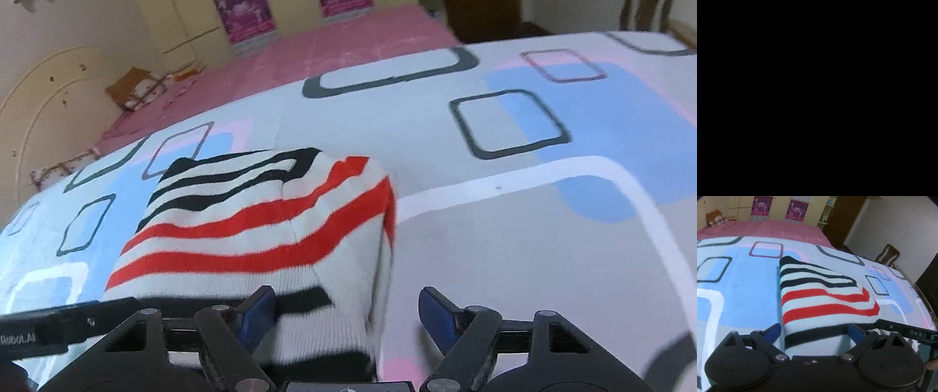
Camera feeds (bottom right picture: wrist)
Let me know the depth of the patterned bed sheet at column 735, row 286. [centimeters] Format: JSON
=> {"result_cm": 18.6}
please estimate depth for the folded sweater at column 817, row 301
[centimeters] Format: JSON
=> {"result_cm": 17.2}
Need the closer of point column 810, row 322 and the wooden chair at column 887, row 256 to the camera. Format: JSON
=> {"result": "point column 810, row 322"}
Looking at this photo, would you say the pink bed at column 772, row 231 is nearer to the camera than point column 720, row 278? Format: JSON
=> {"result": false}
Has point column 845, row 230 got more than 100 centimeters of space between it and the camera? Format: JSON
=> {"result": true}
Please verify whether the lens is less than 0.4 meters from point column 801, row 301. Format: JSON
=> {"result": true}
